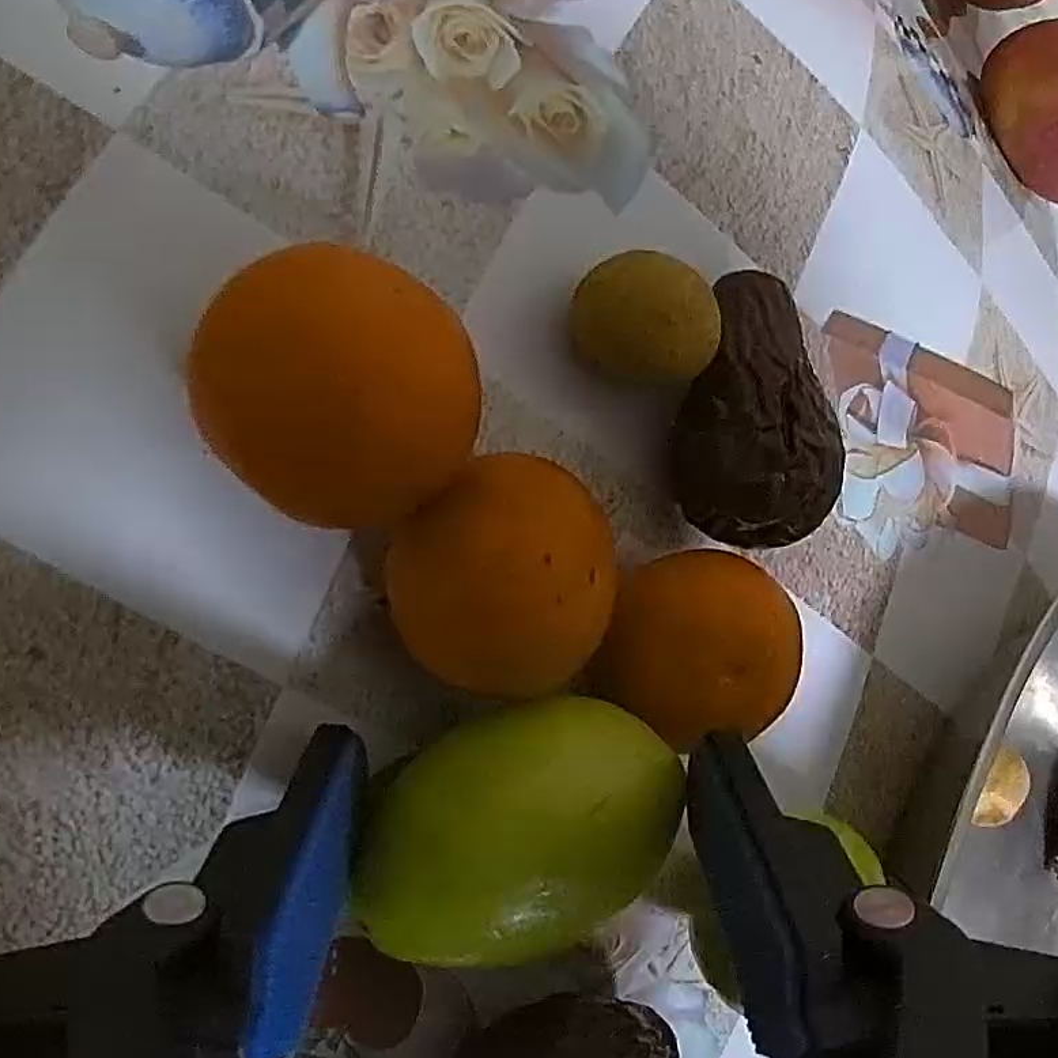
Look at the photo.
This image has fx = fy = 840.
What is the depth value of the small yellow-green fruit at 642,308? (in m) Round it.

That's 0.13 m.

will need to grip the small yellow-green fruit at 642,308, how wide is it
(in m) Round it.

It measures about 0.03 m.

